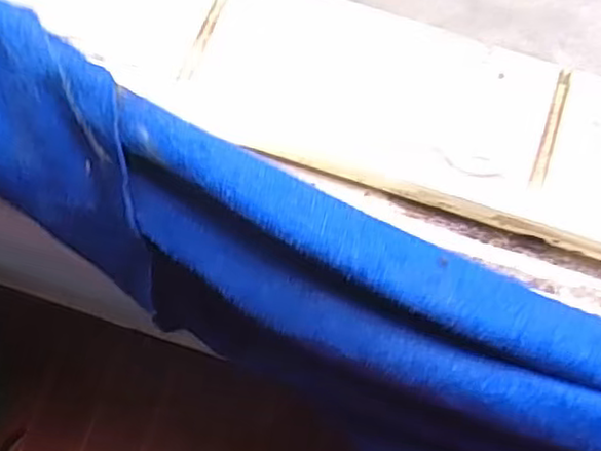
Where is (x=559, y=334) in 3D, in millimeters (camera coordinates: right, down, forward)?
(82, 35, 214)

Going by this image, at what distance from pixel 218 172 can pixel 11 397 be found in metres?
1.166

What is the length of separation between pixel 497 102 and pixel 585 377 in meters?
0.223

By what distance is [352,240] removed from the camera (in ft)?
0.751

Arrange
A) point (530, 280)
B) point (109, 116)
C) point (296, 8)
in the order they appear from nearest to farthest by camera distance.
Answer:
point (109, 116)
point (530, 280)
point (296, 8)

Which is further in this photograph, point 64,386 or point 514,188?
point 64,386

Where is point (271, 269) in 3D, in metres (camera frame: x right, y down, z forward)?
(-0.010, 0.016, 0.251)

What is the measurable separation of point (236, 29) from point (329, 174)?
11.4 centimetres

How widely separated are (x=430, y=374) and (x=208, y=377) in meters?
1.029

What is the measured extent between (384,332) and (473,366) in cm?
3.2

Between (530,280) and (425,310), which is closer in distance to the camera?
(425,310)

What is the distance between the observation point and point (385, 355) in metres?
0.235

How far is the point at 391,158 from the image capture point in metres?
0.387

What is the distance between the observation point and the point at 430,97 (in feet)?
1.325

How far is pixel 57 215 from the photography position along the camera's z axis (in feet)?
0.843

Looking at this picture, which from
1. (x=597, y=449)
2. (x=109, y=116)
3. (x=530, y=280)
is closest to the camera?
(x=597, y=449)

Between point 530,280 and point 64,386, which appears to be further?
point 64,386

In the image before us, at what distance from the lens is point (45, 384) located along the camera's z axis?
4.085 ft

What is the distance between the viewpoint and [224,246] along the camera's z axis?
25.2 cm

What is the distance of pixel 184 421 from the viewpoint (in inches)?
47.59

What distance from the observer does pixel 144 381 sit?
122.5 cm

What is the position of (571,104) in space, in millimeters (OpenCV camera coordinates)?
(155, -68, 397)

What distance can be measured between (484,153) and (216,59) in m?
0.161
